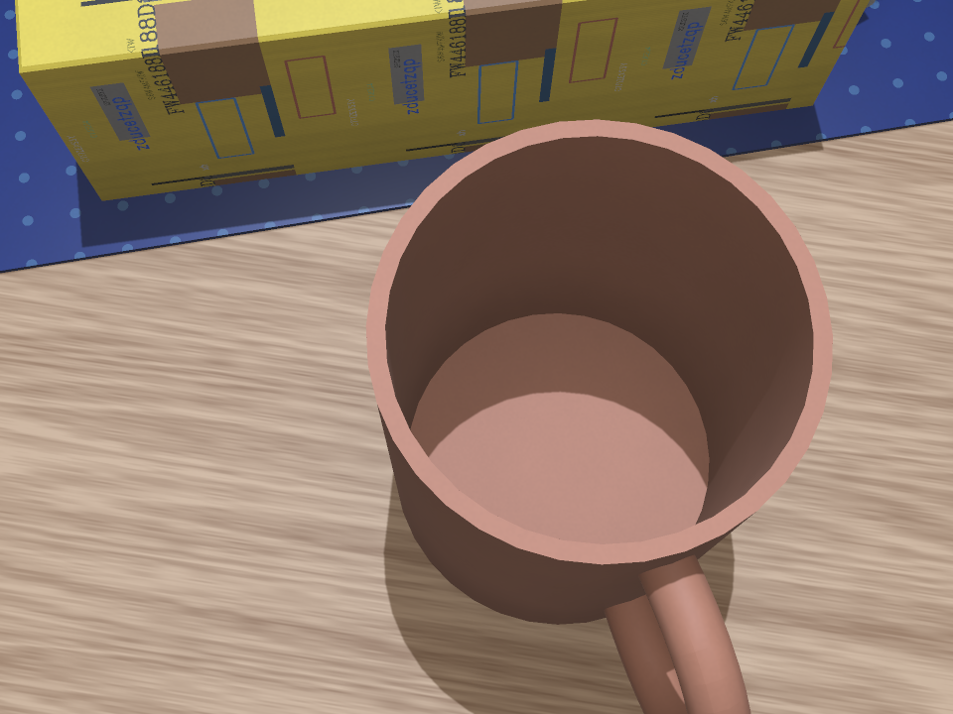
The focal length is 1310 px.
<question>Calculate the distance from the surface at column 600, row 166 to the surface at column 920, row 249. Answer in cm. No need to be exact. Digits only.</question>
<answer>12</answer>
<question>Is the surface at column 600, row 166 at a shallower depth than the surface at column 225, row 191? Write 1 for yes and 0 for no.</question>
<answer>1</answer>
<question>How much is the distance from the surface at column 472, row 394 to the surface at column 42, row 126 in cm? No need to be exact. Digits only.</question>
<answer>12</answer>
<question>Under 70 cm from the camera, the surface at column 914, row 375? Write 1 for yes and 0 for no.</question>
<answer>1</answer>
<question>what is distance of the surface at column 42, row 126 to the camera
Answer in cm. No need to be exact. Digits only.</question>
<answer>32</answer>
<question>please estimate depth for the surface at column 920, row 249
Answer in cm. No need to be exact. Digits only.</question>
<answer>31</answer>
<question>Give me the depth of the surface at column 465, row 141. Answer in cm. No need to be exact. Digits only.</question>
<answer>31</answer>
